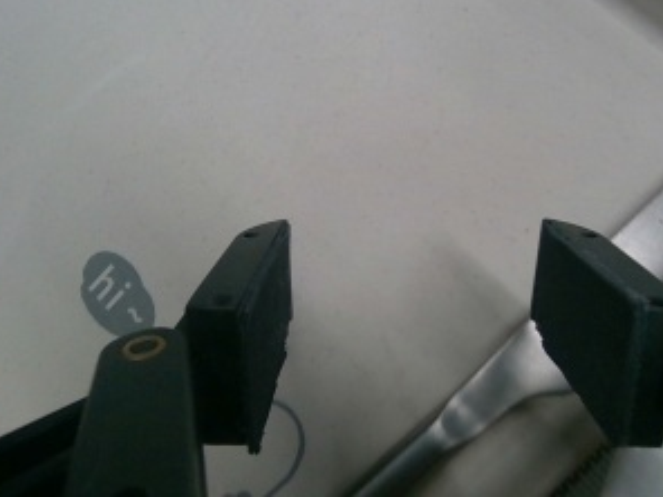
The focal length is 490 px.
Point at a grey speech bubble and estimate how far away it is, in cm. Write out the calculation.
Pixel: (113, 292)
Edges: (87, 307), (139, 281)
Size in pixels = sqrt((139 - 87)^2 + (307 - 281)^2) = 58 px
Real size: about 1.8 cm
Depth = focal length * real size / size in pixels = 490 * 1.8 / 58 = 15.2 cm
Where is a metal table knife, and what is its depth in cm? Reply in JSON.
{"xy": [518, 377], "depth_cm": 12.6}
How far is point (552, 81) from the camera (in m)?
0.149
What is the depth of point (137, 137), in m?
0.160
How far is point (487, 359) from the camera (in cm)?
13.0
